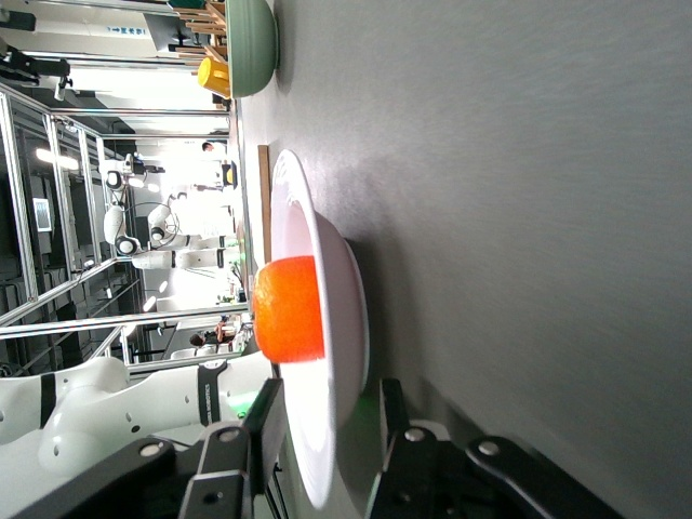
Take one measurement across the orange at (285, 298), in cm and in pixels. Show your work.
Real size ≈ 5.8 cm
Edge pixels: (282, 260), (291, 361)
Apparent size = √((291 - 282)² + (361 - 260)²) = 101 px
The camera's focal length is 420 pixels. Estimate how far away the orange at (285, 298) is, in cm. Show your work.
Depth = focal length · real size / apparent size = 420 · 5.8 / 101 = 24.1 cm
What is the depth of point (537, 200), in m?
0.102
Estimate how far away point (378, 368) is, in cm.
22.1
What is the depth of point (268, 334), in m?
0.228
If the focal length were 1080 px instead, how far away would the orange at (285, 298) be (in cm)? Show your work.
Depth = focal length · real size / apparent size = 1080 · 5.8 / 101 = 62.0 cm
